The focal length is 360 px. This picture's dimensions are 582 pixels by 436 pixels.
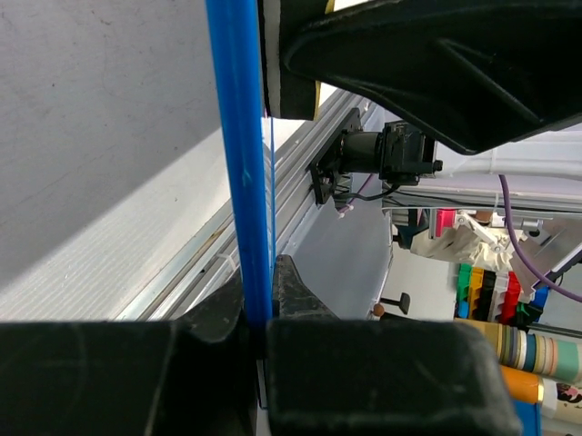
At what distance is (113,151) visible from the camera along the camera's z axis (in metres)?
0.21

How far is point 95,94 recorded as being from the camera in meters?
0.20

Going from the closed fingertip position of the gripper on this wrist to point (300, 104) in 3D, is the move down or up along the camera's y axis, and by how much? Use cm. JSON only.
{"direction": "up", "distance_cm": 5.1}

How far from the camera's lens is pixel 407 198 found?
84.1 centimetres

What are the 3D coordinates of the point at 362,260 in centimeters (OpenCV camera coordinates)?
(17.0, 8.4, 77.5)

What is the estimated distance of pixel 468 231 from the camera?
158.2 centimetres

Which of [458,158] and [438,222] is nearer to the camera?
[458,158]

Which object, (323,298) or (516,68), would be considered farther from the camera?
(323,298)

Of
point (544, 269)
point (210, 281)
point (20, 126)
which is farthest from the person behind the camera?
point (544, 269)

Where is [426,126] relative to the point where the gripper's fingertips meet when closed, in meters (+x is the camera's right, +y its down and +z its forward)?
(0.051, -0.047, -0.035)

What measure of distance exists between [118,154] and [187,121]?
66 mm

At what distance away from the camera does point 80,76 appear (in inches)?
7.54

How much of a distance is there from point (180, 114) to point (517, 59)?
8.58 inches

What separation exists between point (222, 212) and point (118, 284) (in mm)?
113

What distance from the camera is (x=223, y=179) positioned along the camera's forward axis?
0.31 metres

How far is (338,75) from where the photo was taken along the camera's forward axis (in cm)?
9.3

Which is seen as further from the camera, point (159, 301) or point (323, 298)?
point (323, 298)

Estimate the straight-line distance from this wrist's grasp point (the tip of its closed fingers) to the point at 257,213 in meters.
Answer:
0.09

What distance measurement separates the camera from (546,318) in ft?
8.29

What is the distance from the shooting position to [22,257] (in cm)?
17.6

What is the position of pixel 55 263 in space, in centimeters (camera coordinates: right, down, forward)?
(-12.4, 2.3, 19.1)

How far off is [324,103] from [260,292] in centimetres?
45.7

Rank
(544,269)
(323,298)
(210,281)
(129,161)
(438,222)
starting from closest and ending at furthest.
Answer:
(129,161), (210,281), (323,298), (544,269), (438,222)

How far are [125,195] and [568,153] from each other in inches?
18.21

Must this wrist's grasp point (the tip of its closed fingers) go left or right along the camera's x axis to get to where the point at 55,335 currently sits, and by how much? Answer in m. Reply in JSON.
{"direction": "left", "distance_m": 0.017}

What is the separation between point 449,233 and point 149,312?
5.309 ft

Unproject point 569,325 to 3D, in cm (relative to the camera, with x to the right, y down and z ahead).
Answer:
(200.2, 73.1, 247.5)
